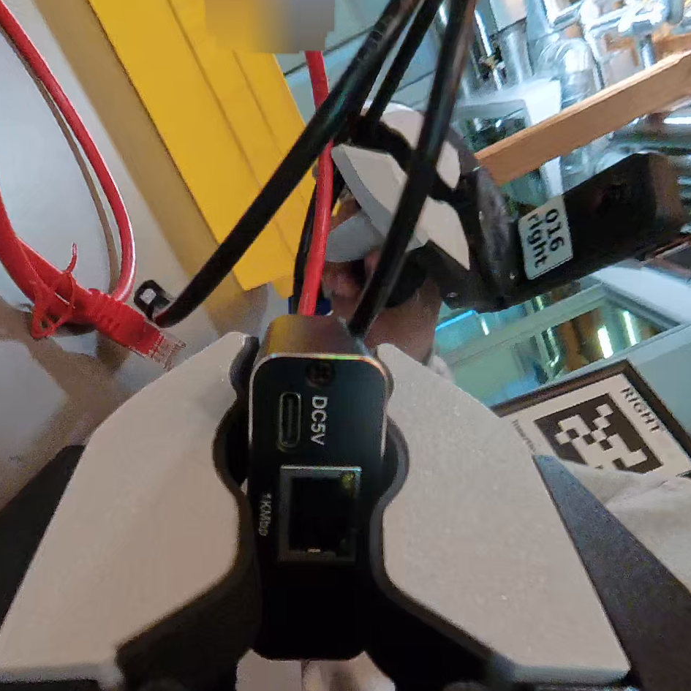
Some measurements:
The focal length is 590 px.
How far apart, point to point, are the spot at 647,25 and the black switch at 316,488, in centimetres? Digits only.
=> 356.5
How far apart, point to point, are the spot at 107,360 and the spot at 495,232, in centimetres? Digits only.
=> 21.6
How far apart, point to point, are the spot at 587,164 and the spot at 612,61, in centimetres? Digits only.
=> 68.0
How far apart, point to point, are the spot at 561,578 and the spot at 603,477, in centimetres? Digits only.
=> 43.7
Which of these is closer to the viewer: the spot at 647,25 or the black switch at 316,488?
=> black switch at 316,488
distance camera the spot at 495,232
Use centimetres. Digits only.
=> 32.5
